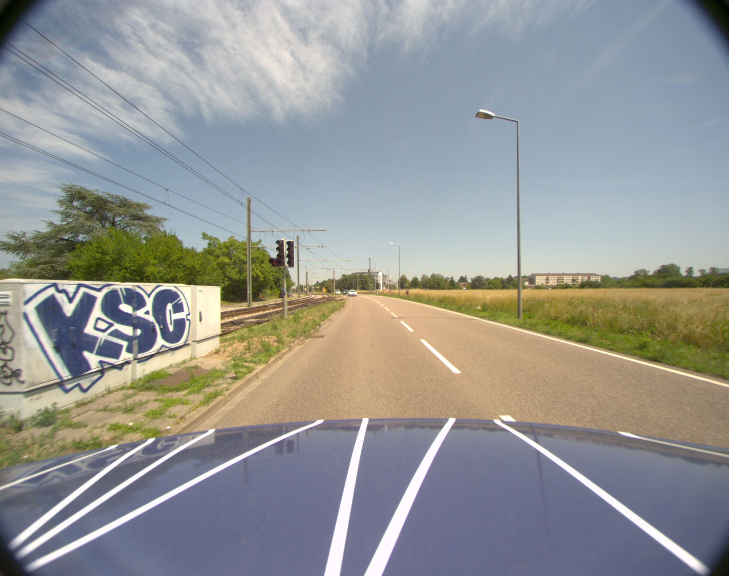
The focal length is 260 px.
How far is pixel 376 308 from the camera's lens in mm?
21105

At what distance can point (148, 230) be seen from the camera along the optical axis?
33731 millimetres

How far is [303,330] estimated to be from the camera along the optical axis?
9.00 meters

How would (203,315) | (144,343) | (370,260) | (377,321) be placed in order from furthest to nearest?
(370,260)
(377,321)
(203,315)
(144,343)

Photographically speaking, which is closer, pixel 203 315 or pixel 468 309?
pixel 203 315

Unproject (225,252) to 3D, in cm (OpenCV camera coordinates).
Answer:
(-2032, -561, 3717)

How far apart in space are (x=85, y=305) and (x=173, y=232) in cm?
2611

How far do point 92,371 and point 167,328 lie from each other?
48.6 inches

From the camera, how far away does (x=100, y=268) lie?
19530 millimetres

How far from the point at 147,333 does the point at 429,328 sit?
870cm

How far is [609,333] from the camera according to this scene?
21.9 feet

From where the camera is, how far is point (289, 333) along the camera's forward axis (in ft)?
27.0

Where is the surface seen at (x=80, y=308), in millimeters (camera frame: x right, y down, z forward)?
(-3345, 204, 3004)

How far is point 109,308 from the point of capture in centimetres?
334

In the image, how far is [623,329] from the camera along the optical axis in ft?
23.5

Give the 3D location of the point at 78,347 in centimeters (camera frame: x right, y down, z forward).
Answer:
(-336, 66, 299)

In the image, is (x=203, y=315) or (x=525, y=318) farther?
(x=525, y=318)

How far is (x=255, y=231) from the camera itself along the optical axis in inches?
983

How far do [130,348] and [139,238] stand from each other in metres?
24.7

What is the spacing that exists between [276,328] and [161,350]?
3828mm

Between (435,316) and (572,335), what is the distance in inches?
280

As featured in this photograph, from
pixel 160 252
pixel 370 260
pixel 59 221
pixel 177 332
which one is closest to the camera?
pixel 177 332

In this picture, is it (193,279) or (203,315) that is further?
(193,279)
